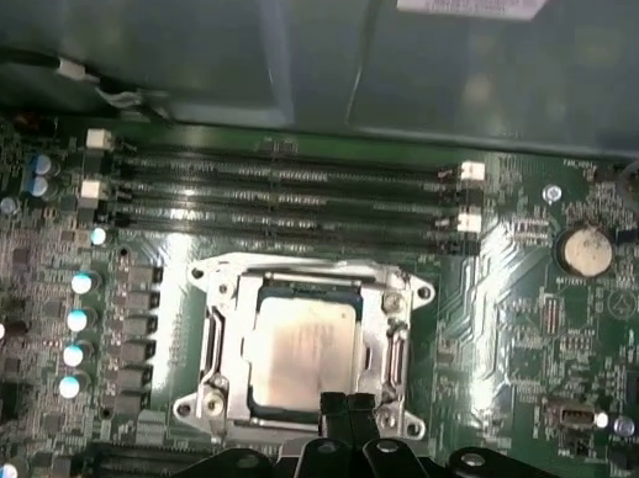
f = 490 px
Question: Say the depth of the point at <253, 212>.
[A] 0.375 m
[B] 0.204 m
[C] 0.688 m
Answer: B

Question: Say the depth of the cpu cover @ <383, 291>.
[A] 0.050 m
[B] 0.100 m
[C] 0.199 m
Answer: C

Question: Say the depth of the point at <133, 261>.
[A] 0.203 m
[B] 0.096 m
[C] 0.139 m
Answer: A

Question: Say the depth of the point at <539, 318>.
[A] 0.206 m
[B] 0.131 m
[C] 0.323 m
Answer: A

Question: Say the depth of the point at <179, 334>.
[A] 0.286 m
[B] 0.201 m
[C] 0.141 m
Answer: B

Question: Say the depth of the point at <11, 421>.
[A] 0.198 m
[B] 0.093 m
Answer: A

